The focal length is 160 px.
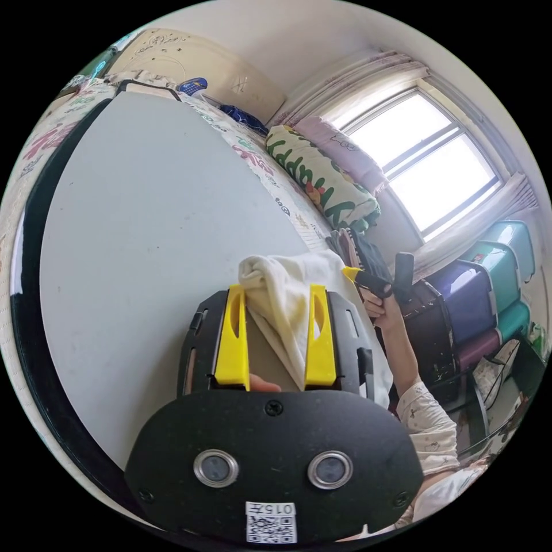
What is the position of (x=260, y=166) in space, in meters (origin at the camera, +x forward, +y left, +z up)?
(0.654, 0.088, 0.554)

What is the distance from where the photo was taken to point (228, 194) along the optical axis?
12.09 inches

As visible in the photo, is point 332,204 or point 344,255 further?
point 332,204

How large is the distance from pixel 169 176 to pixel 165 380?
0.980ft

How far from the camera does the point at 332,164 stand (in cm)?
99.2

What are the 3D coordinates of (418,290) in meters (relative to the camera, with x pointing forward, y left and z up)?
(1.029, -1.137, -0.061)

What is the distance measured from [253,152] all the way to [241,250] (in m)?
0.868

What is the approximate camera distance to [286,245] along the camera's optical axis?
0.362m

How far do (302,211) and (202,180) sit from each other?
558 mm

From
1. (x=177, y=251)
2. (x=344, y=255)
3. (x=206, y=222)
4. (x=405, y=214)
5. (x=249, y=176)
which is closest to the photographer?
(x=177, y=251)

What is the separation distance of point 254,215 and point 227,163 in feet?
0.788

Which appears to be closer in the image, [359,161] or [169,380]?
[169,380]

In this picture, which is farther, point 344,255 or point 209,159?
point 344,255

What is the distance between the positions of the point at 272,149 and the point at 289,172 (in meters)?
0.309

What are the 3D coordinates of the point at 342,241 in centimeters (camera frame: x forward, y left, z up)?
(74.8, -31.5, 20.4)

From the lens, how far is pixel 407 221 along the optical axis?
4.290 ft

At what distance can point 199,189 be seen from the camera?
246 millimetres

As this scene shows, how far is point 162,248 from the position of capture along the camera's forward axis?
0.148 m

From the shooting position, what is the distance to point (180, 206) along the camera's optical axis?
197 mm

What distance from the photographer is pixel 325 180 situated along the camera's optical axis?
98.2 centimetres

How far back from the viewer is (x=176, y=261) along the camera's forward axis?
0.153 metres

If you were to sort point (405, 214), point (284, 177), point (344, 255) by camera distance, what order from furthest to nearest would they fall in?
point (405, 214) → point (284, 177) → point (344, 255)

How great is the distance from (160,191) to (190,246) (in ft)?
0.379
